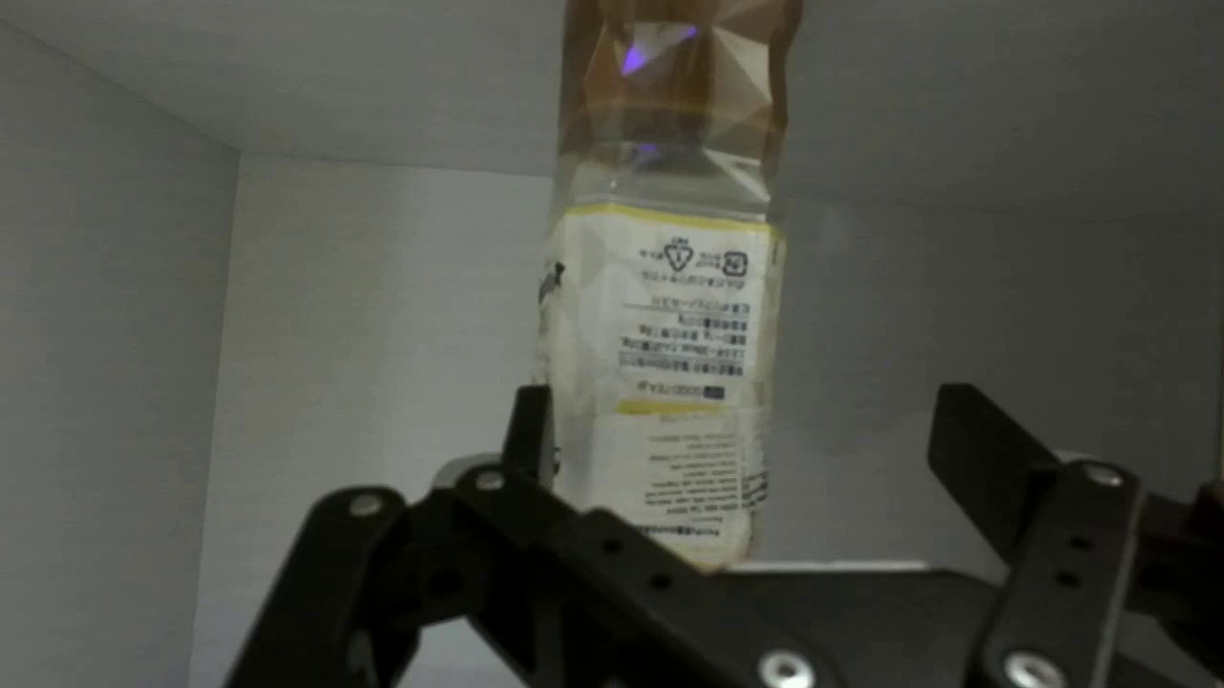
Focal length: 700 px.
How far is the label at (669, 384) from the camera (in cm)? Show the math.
Actual size ≈ 6.2 cm
Opposite edges: (536, 375), (769, 391)
Size in pixels = sqrt((769 - 536)^2 + (391 - 375)^2) = 234 px
Depth = focal length * actual size / size in pixels = 700 * 6.2 / 234 = 18.5 cm
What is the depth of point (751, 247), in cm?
17.6
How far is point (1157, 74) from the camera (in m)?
0.252
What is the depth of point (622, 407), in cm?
17.2
